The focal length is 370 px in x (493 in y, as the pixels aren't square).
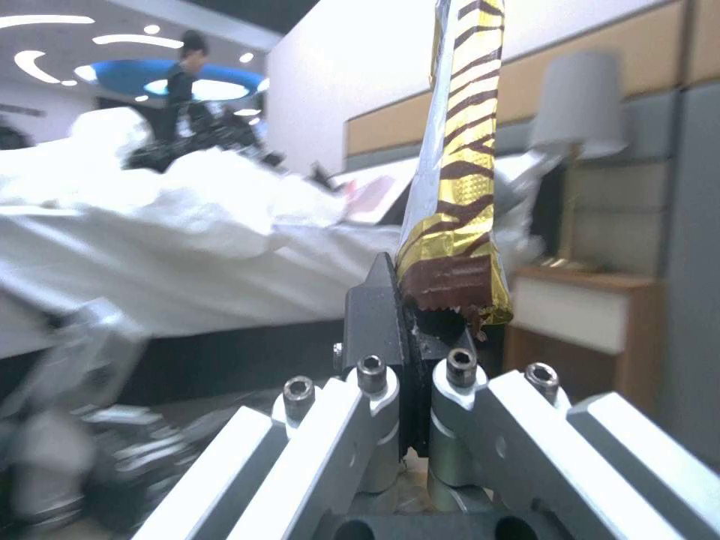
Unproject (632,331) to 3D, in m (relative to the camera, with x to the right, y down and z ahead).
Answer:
(0.801, 0.136, 1.077)

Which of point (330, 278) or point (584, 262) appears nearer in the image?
point (330, 278)

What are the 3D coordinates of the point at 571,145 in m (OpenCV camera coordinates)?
(0.742, -0.332, 1.294)

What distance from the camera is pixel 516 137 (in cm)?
177.0

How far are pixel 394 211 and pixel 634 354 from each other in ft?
2.794

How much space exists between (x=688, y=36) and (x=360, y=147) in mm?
2073

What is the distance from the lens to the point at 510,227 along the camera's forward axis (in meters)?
1.424

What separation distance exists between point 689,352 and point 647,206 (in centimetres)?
37.8

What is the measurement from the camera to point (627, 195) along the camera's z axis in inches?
51.47

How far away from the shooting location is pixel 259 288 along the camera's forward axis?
2.929 ft

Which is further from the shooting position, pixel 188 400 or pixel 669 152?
pixel 669 152

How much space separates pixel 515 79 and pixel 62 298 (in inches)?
73.88

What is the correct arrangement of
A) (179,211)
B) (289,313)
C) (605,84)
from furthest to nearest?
(605,84)
(289,313)
(179,211)

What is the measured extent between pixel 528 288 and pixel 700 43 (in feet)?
2.625

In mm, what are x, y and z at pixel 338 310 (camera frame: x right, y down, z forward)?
(-65, 84, 1021)

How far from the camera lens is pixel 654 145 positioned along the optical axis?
1.258m

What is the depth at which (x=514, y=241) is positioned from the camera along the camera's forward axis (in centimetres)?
140.2

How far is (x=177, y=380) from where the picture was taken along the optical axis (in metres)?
0.838

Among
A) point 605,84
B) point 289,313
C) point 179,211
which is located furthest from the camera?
point 605,84

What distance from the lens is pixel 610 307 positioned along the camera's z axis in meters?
1.063

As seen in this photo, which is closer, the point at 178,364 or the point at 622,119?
the point at 178,364

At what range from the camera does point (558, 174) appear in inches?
58.48

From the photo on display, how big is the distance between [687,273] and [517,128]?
2.833 ft
